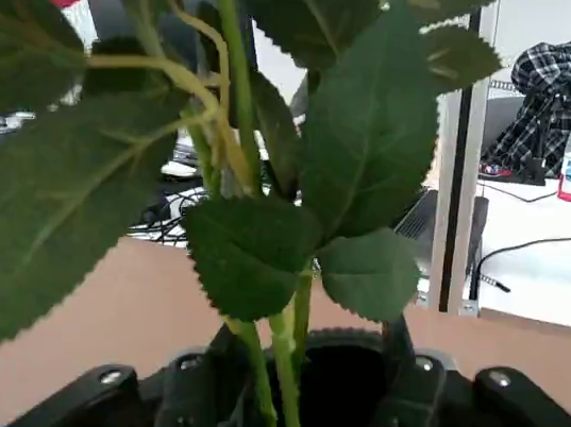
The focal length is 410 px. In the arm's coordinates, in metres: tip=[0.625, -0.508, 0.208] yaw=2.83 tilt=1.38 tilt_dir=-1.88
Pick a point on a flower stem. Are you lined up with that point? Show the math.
Flower stem: pixel (227, 20)
Going straight down, the gripper lands at: (319, 376)
Gap right in the picture ≈ -0.019 m
Gap up in the picture ≈ -0.033 m (as if seen from straight overhead; perspective puts the point's pixel above the landing spot)
Picture right, in the arm's axes = (cos(yaw), sin(yaw)) = (cos(2.83), sin(2.83)) = (-0.952, 0.307)
Picture up, in the arm's axes = (-sin(yaw), cos(yaw)) = (-0.307, -0.952)
Move = gap right · picture right + gap up · picture up = -0.019 · (-0.952, 0.307) + (-0.033) · (-0.307, -0.952) = (0.028, 0.026) m
Target = tip + move = (0.625, -0.508) + (0.028, 0.026) = (0.653, -0.482) m
Length of the move = √(0.028² + 0.026²) = 0.038 m
Lined up (within 0.02 m)? 0.038 ≥ 0.02, so no
